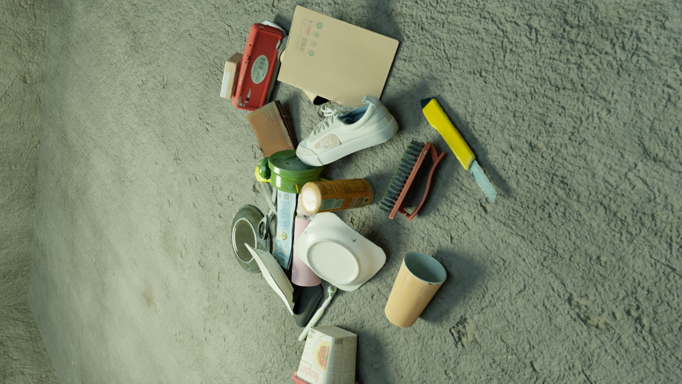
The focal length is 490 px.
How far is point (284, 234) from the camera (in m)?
1.07
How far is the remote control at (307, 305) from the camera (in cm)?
110.7
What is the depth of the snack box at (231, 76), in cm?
116.5
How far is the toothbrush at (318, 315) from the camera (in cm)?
108.7
